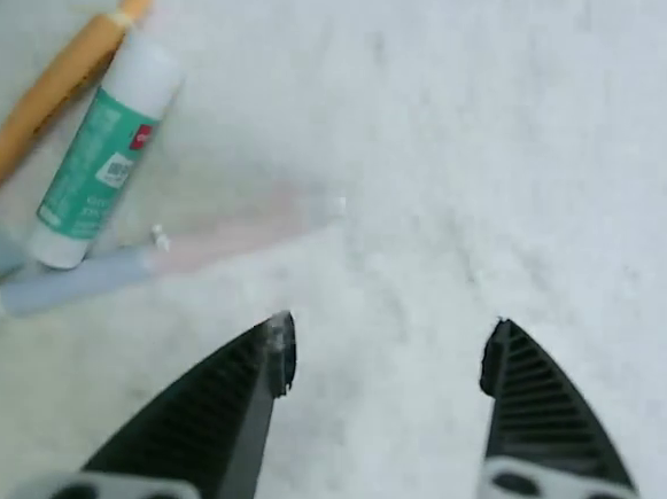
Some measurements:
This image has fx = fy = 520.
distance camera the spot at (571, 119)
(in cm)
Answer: 17.9 centimeters
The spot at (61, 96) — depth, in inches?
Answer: 7.3 inches
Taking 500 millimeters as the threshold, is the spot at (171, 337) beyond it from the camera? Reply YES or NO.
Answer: NO
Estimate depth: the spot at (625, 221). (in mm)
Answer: 186 millimeters
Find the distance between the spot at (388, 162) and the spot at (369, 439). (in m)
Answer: 0.114 meters
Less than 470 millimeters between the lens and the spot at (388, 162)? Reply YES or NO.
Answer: YES
